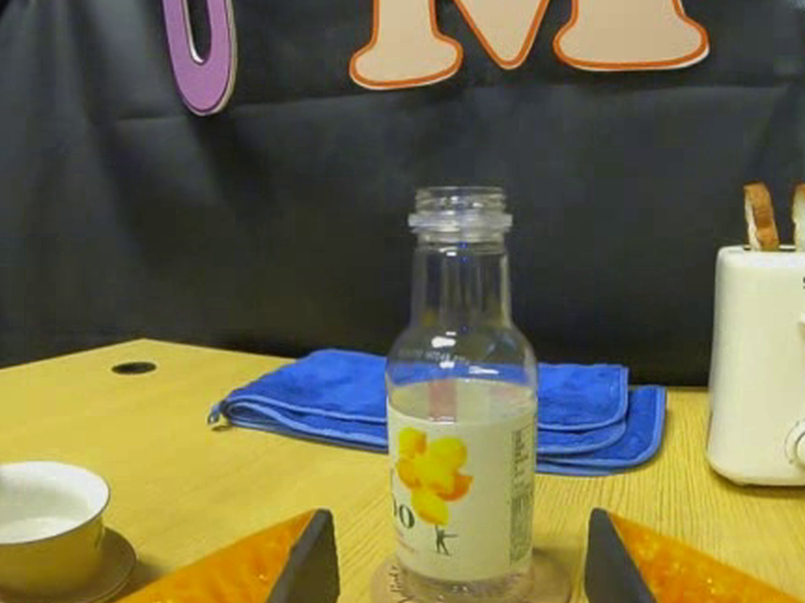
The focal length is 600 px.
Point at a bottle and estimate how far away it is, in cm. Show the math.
Location: (462, 376)
Edge pixels: (387, 399), (536, 399)
Apparent span = 536 − 387 = 149 px
Physical span ≈ 5.6 cm
Distance = focal length × physical span ÷ apparent span = 600 × 5.6 ÷ 149 = 22.6 cm
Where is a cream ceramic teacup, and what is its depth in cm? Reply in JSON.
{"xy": [21, 510], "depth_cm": 21.4}
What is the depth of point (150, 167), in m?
0.793
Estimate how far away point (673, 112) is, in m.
0.545
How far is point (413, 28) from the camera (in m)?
0.605
